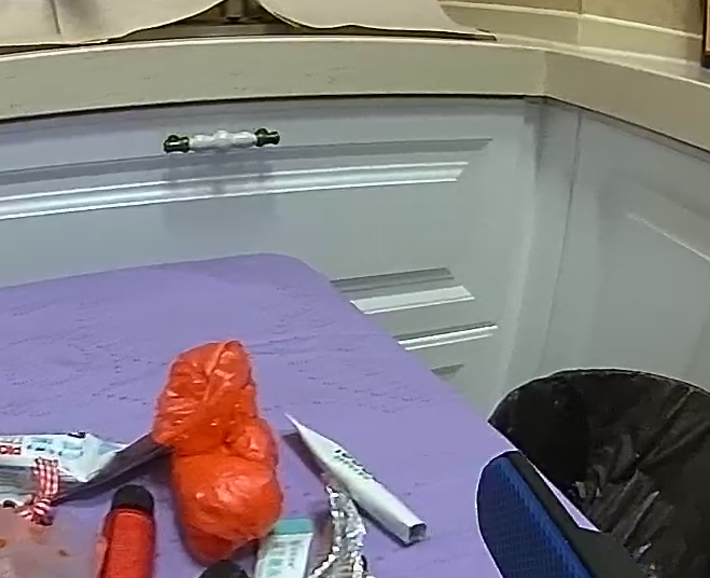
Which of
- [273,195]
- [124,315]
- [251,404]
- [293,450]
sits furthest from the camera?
[273,195]

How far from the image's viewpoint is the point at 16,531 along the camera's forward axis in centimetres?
19.8

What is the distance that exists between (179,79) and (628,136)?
48.6 centimetres

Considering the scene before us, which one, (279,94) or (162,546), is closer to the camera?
(162,546)

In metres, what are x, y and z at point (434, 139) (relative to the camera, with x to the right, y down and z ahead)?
(0.097, -0.172, 0.760)

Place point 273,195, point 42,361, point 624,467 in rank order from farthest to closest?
point 273,195 > point 624,467 > point 42,361

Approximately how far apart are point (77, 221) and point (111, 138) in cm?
9.7

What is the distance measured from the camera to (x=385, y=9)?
79.7 cm

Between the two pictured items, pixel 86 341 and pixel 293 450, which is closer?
pixel 293 450

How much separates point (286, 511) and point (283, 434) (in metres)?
0.057

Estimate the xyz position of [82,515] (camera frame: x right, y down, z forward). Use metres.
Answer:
(-0.121, 0.106, 0.272)

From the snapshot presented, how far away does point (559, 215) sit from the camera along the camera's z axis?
823mm

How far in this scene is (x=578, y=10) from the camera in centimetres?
85.4

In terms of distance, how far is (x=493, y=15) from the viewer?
1019 millimetres

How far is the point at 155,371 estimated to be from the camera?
0.387 metres

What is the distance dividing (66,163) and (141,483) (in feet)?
1.394

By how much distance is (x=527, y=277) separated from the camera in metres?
0.900

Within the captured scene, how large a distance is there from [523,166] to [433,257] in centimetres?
16.7

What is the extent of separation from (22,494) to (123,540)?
0.065m

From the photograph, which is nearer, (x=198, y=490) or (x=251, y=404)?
(x=198, y=490)

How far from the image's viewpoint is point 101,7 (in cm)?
65.4

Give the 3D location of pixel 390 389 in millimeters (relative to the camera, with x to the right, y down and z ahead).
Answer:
(22, 59, 389)

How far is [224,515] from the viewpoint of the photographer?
246 millimetres
